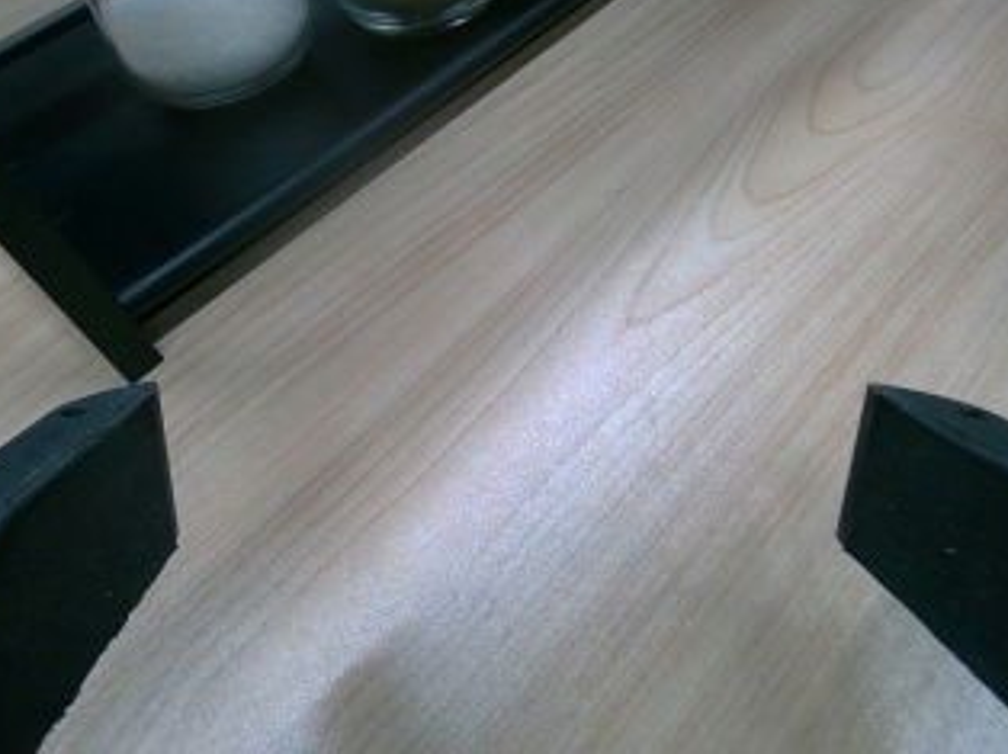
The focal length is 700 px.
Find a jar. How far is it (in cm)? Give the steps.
Location: (210, 40)
Endpoints: (113, 46), (303, 46)
Size in pixels = 303 - 113 = 190 px
Physical size ~ 5.6 cm
Depth = focal length * physical size / size in pixels = 700 * 5.6 / 190 = 20.6 cm
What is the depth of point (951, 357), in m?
0.12
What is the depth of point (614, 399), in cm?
13.5
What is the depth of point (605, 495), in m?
0.12
